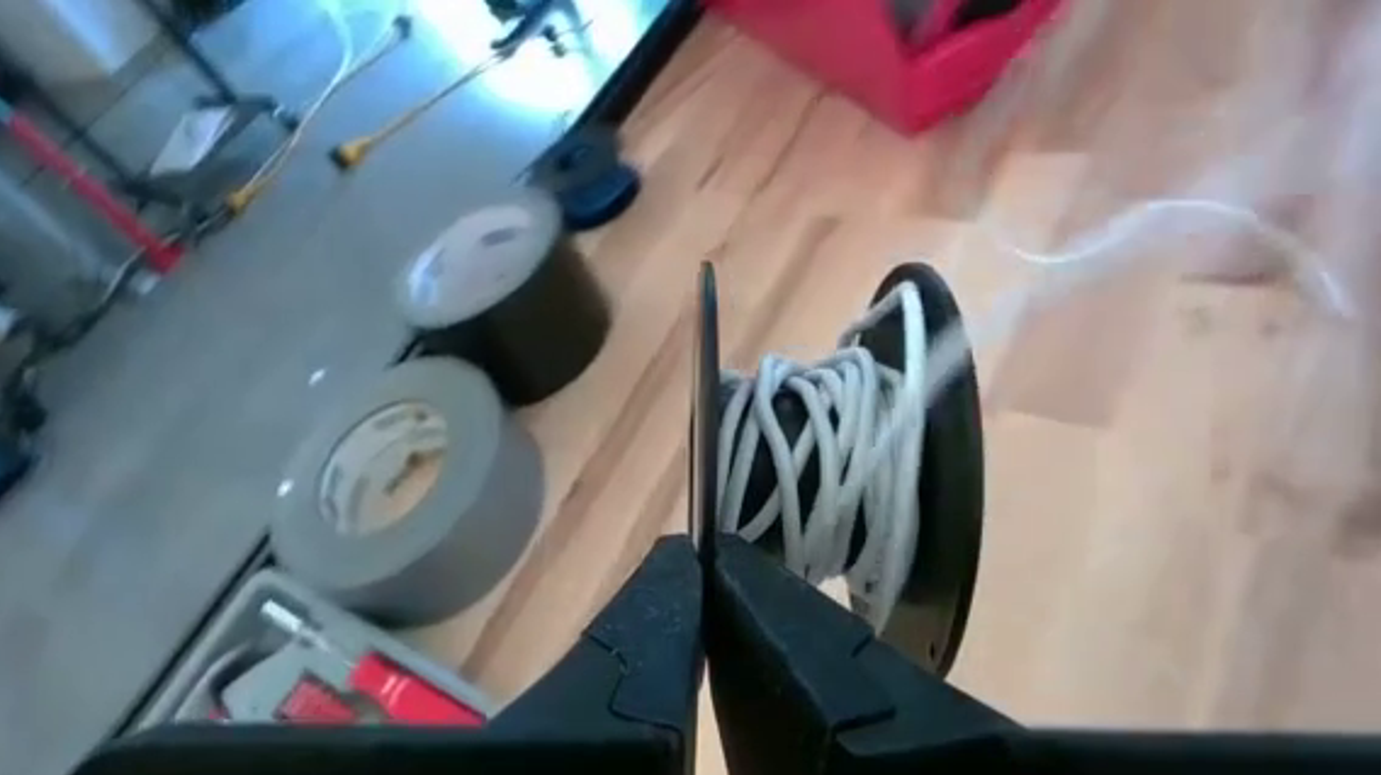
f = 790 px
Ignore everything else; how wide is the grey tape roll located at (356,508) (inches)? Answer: Approximately 4.7in.
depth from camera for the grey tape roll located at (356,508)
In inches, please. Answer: Approximately 16.9in.
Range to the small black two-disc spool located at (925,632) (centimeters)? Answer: Approximately 12.4cm.
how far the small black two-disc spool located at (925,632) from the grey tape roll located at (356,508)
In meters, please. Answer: Approximately 0.359m.
